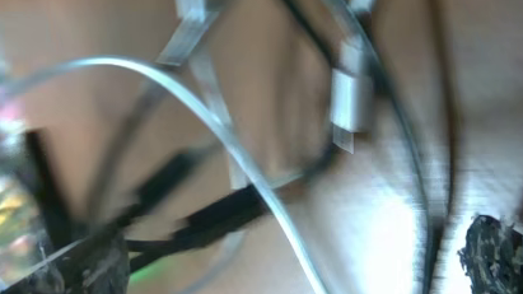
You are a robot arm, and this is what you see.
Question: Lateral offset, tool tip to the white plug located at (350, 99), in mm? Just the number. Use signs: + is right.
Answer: 20

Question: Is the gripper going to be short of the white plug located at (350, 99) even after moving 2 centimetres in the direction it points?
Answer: yes

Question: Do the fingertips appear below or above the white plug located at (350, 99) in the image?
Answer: below

